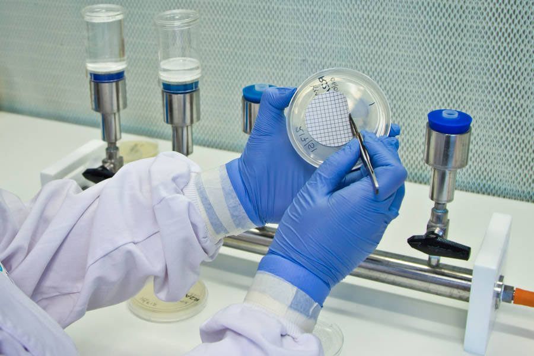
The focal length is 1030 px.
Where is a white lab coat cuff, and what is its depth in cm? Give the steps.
Position in the image: (218, 204)
Edges: (200, 173), (234, 234)
Size in pixels = sqrt((234 - 200)^2 + (234 - 173)^2) = 70 px
Actual size: about 6.9 cm
Depth = focal length * actual size / size in pixels = 1030 * 6.9 / 70 = 101.5 cm
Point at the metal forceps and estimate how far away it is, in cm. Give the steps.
Position in the image: (364, 154)
Edges: (349, 113), (377, 193)
Size in pixels = sqrt((377 - 349)^2 + (193 - 113)^2) = 85 px
Actual size: about 7.6 cm
Depth = focal length * actual size / size in pixels = 1030 * 7.6 / 85 = 92.1 cm
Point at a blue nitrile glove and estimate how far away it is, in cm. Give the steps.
Position in the image: (271, 162)
Edges: (257, 225), (288, 88)
Size in pixels = sqrt((288 - 257)^2 + (225 - 88)^2) = 140 px
Actual size: about 14.0 cm
Depth = focal length * actual size / size in pixels = 1030 * 14.0 / 140 = 103.0 cm
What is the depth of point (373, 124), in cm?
97.8
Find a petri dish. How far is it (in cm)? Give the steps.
Position in the image: (334, 111)
Edges: (289, 136), (379, 88)
Size in pixels = sqrt((379 - 289)^2 + (136 - 88)^2) = 102 px
Actual size: about 9.6 cm
Depth = focal length * actual size / size in pixels = 1030 * 9.6 / 102 = 96.9 cm
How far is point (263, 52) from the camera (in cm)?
129.3
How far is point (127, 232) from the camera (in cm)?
97.8
